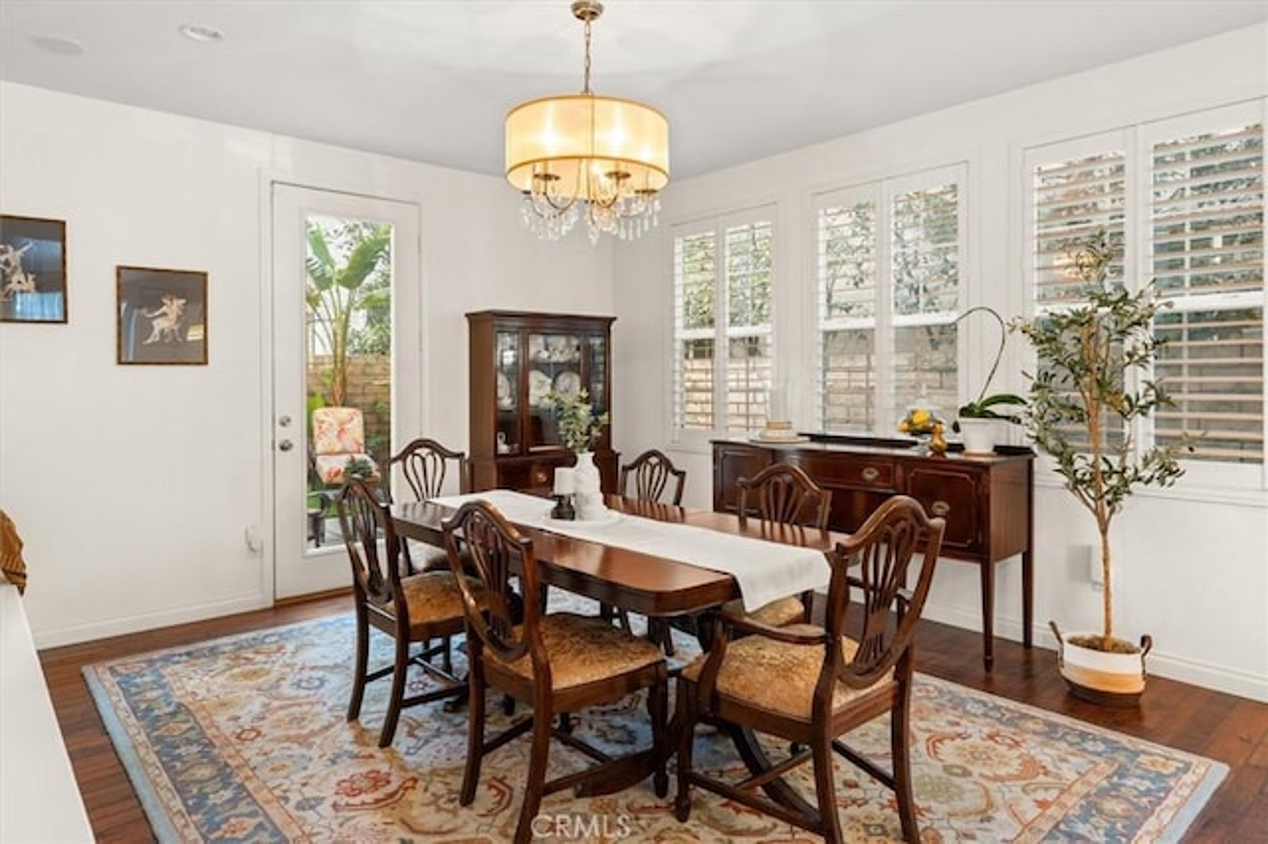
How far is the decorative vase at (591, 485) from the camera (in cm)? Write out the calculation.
Edges: (582, 452), (593, 520)
True size ≈ 26.2 cm
Apparent size = √((593 - 582)² + (520 - 452)²) = 69 px
Focal length ≈ 810 px
Depth = focal length × true size / apparent size = 810 × 26.2 / 69 = 307.6 cm
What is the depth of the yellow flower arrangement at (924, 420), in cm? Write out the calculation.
Edges: (898, 422), (944, 424)
True size ≈ 22.3 cm
Apparent size = √((944 - 898)² + (424 - 422)²) = 46 px
Depth = focal length × true size / apparent size = 810 × 22.3 / 46 = 392.7 cm
